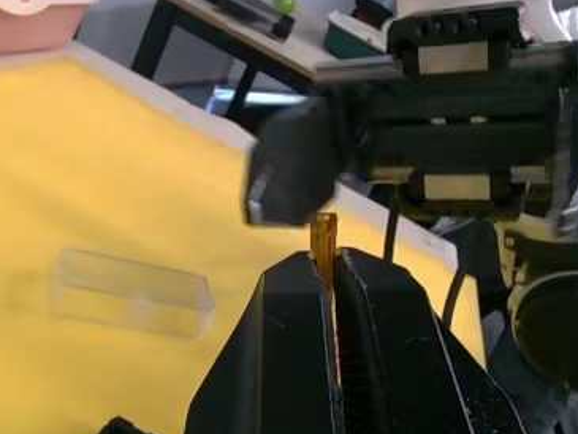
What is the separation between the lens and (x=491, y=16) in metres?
0.165

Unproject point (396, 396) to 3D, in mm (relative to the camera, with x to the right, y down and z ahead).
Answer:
(11, 18, 63)

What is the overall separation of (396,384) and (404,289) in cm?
1.6

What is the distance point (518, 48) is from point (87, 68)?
646 mm

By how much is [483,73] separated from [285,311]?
123 mm

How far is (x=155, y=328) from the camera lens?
1.154 ft

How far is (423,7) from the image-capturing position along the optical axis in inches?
7.29

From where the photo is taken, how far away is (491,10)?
0.166 m

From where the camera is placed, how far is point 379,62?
0.602ft

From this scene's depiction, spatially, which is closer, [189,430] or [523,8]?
[189,430]

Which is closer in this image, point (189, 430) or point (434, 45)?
point (189, 430)

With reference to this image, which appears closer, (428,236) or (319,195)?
(319,195)

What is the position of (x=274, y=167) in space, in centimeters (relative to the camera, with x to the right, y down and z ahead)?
(-0.4, -1.4, 17.1)

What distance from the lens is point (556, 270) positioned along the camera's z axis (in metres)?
0.323

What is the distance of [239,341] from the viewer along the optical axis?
7.1 centimetres

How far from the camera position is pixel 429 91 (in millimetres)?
179

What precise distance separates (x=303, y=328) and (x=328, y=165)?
0.128 meters

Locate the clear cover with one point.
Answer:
[133, 290]
